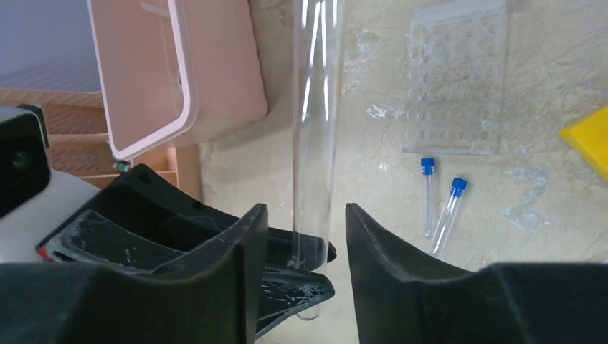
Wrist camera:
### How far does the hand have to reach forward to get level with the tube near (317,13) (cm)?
5.7 centimeters

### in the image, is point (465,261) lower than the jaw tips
Yes

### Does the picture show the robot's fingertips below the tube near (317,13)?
Yes

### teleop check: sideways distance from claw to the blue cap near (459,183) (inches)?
Right: 5.7 inches

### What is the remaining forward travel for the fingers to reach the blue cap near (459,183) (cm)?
10.0 centimeters

